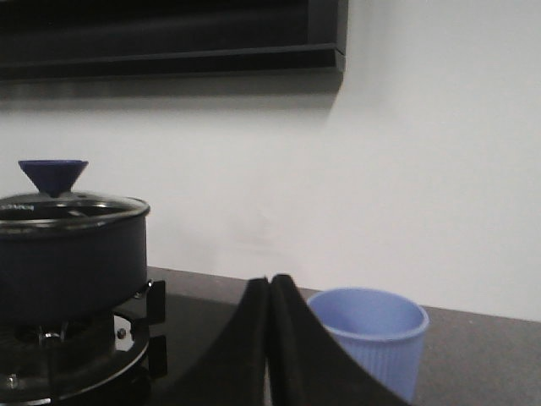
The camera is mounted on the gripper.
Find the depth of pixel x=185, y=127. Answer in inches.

25.6 in.

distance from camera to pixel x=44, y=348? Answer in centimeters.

34.6 cm.

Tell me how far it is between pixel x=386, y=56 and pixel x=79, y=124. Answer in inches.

20.3 in.

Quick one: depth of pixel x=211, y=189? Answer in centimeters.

64.9 cm.

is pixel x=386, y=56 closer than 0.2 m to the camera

No.

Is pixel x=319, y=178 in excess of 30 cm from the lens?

Yes.

